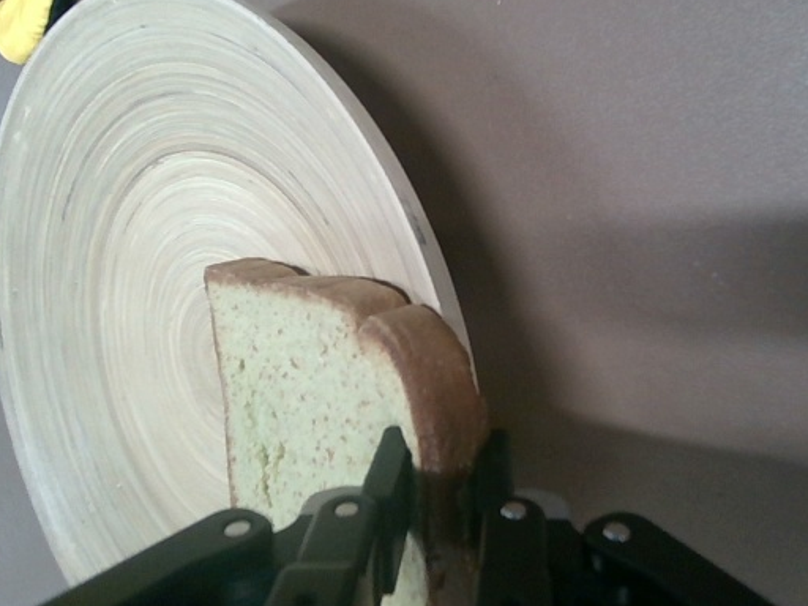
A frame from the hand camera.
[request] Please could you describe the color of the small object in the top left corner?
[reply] Yellow, with some black beside it
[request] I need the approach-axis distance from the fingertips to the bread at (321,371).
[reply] 0.2 in
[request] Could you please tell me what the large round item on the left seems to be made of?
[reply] Wood or bamboo
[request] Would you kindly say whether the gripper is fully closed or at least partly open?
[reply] Partly open
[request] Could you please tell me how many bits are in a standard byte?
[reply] Eight
